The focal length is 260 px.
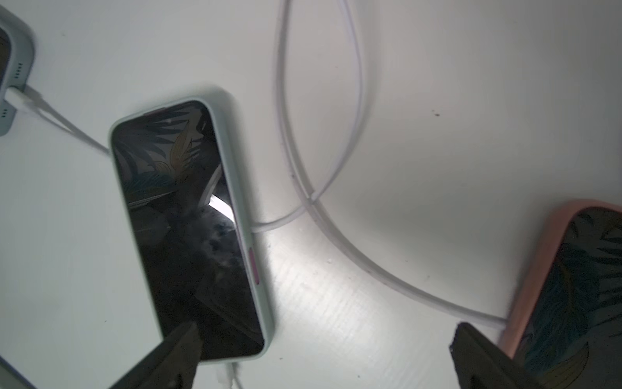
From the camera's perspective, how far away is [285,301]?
0.551 feet

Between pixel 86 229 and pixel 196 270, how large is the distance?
3.71 inches

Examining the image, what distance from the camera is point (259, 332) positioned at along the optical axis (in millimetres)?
162

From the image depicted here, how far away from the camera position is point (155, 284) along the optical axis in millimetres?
172

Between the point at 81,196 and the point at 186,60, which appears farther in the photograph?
the point at 81,196

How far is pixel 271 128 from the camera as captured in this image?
0.519ft

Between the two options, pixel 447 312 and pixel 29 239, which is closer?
pixel 447 312

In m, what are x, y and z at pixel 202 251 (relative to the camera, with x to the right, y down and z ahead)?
(-0.065, 0.032, 0.163)

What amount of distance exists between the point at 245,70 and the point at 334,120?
61 millimetres

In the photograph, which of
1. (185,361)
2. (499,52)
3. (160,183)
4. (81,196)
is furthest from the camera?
(81,196)

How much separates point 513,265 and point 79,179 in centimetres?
27.8

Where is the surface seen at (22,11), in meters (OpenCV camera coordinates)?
(-0.196, -0.116, 0.185)

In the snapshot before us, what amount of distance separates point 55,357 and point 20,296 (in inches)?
1.97

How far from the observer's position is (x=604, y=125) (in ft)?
0.40

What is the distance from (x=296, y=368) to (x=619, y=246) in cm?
18.1

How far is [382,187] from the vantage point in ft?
0.48

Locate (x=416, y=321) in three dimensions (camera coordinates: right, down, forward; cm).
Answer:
(6.1, 6.8, 15.2)

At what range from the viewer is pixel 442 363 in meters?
0.15

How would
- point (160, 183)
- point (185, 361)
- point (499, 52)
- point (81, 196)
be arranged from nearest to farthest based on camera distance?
point (185, 361) → point (499, 52) → point (160, 183) → point (81, 196)

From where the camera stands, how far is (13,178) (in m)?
0.20

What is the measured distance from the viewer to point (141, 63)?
6.73 inches

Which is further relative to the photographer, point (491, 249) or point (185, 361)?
point (491, 249)

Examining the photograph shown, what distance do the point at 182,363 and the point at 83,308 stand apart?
167 millimetres
